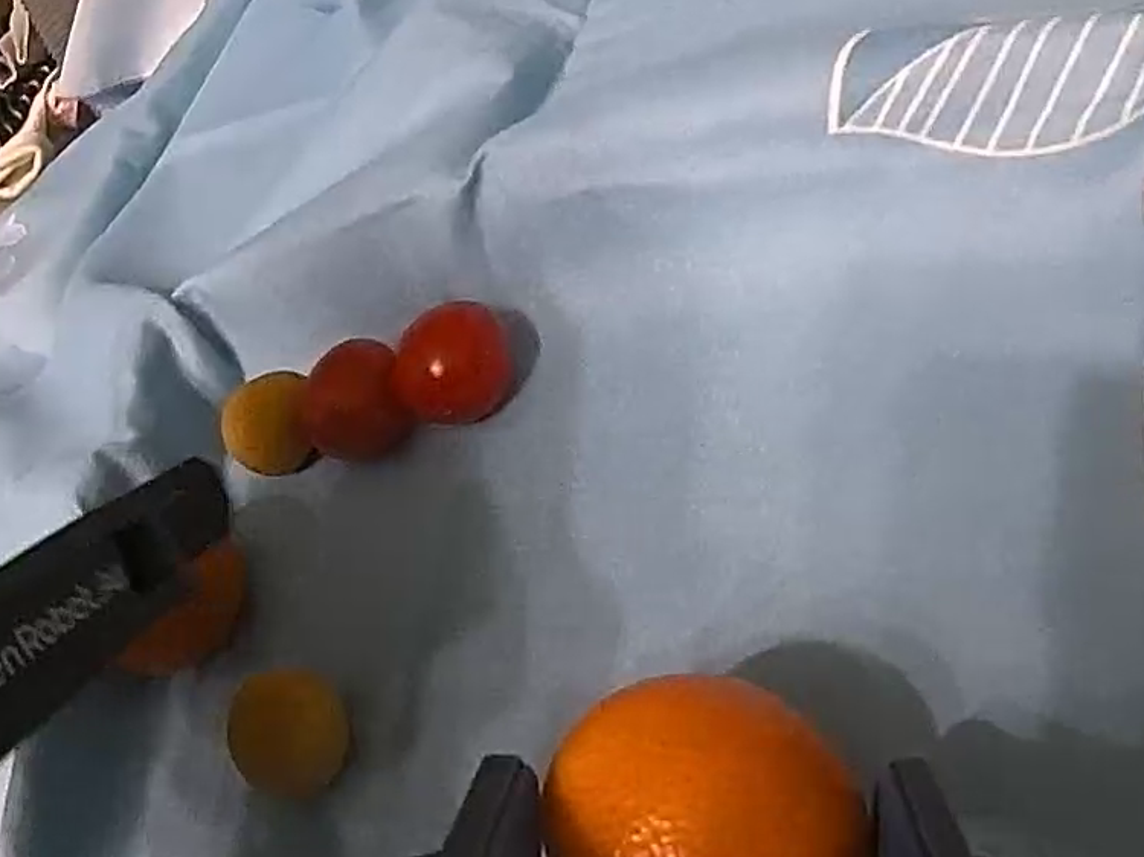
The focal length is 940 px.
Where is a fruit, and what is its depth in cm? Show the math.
Location: (450, 360)
Edges: (453, 302), (453, 424)
Apparent size = 424 - 302 = 122 px
Real size ≈ 2.7 cm
Depth = focal length · real size / apparent size = 940 · 2.7 / 122 = 20.8 cm
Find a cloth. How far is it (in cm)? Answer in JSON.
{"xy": [1060, 182], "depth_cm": 16.5}
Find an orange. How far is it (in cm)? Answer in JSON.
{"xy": [705, 828], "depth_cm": 10.5}
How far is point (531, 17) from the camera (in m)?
0.25
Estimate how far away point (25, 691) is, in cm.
8.9
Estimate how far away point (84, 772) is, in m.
0.18
